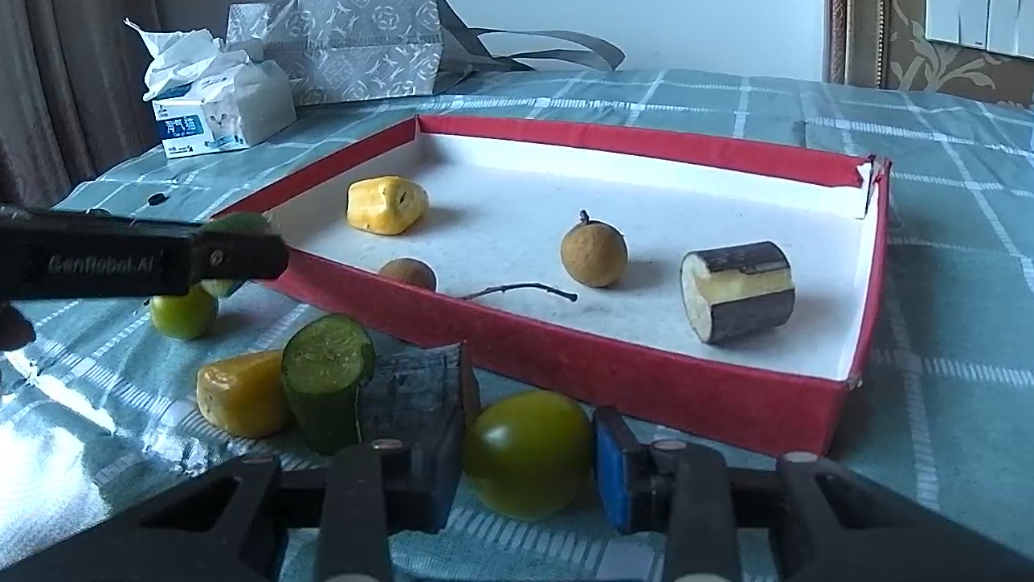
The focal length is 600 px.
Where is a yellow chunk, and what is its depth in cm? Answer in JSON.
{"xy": [389, 204], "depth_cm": 31.0}
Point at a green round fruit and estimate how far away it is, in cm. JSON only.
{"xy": [184, 317], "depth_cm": 24.9}
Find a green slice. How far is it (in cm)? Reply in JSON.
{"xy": [327, 361], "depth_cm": 18.4}
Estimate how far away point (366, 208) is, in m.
0.319
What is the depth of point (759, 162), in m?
0.312
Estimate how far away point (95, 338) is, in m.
0.265
